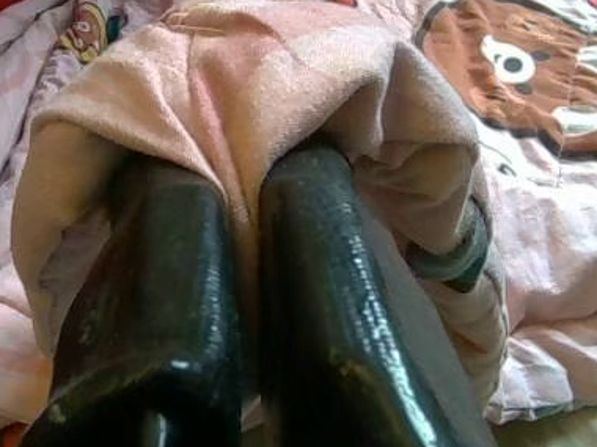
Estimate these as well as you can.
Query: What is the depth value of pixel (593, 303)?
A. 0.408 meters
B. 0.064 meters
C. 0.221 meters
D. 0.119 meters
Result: A
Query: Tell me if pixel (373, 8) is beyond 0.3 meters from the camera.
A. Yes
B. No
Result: A
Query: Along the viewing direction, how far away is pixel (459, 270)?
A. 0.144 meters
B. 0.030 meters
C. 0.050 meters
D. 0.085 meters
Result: A
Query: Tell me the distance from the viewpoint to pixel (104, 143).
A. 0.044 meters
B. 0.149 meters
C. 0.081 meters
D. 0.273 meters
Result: C
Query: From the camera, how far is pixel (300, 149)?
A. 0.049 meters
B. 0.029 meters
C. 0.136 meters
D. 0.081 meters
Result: D
